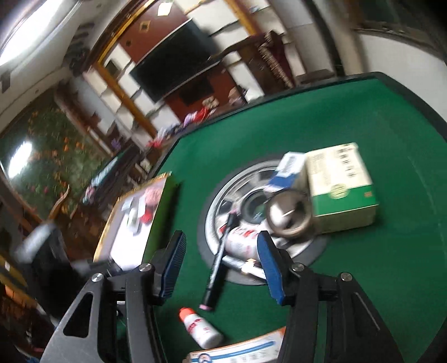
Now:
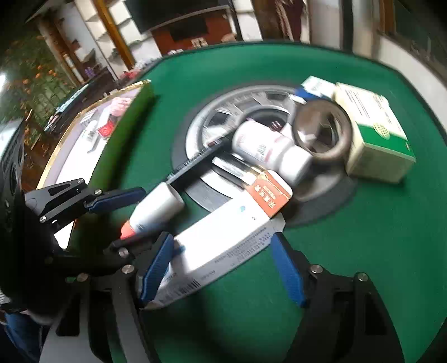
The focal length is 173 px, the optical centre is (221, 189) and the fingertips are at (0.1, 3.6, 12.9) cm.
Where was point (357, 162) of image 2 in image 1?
[320, 227]
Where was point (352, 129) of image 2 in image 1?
[311, 204]
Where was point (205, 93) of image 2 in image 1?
[215, 181]
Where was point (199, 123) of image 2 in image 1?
[212, 213]
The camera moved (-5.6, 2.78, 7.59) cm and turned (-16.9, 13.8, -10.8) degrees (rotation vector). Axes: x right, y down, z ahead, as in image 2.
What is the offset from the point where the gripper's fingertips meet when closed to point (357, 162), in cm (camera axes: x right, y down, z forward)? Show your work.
Same point in image 1: (320, 227)
Lens distortion: too large to triangulate
Depth ≈ 11.2 cm
Right of the camera ≈ 11.6 cm
Down from the camera ≈ -2.3 cm
From the fingertips = (right, down, depth) - fingertips = (11.6, -2.3, 11.2) - (0.1, 3.6, 12.9) = (11.5, -5.9, -1.7) cm
Is that point where the fingertips would close? no
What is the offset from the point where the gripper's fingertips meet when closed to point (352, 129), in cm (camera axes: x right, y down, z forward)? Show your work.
Same point in image 1: (311, 204)
Lens distortion: too large to triangulate
Depth ≈ 11.2 cm
Right of the camera ≈ 11.5 cm
Down from the camera ≈ -5.3 cm
From the fingertips = (right, down, depth) - fingertips = (11.5, -5.3, 11.2) - (0.1, 3.6, 12.9) = (11.4, -8.9, -1.7) cm
Is that point where the fingertips would close? no
